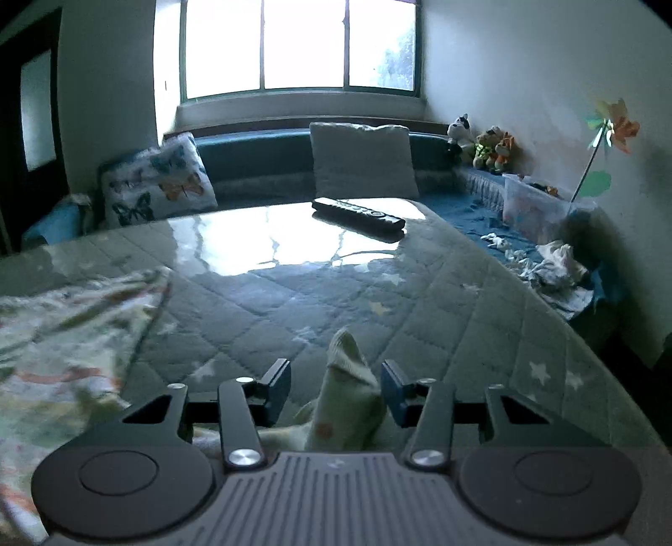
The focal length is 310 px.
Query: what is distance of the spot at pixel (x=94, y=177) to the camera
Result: 152.7 centimetres
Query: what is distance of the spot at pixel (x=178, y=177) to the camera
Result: 143.1 centimetres
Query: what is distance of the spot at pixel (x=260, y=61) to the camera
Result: 203.2 centimetres
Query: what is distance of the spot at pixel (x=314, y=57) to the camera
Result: 211.0 centimetres
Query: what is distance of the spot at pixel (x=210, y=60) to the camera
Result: 192.9 centimetres
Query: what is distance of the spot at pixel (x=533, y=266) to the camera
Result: 98.3 centimetres
